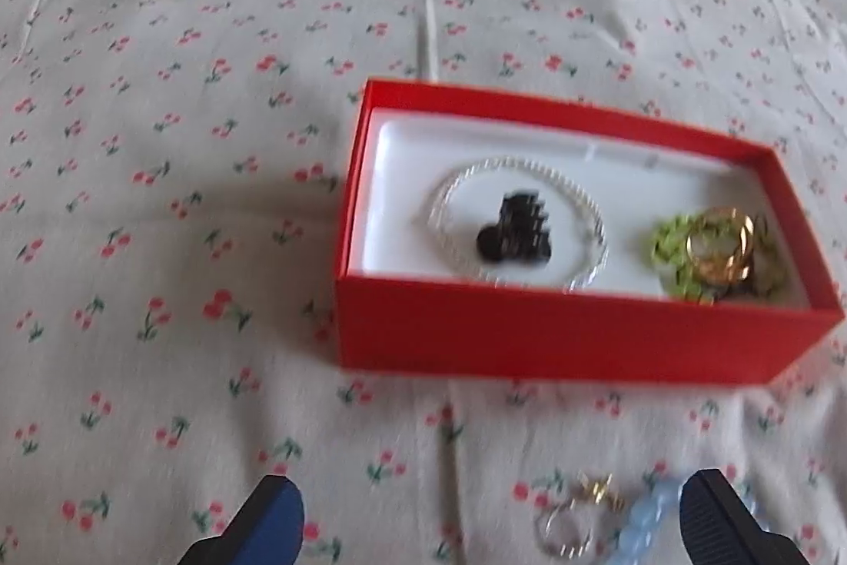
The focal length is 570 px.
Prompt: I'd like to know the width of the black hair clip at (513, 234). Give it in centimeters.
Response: 2.3

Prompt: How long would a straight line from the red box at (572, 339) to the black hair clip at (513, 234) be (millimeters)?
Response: 38

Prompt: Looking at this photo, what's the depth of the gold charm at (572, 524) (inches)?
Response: 7.1

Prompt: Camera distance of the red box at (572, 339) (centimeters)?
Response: 18.0

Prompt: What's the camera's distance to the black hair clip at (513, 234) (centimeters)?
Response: 17.8

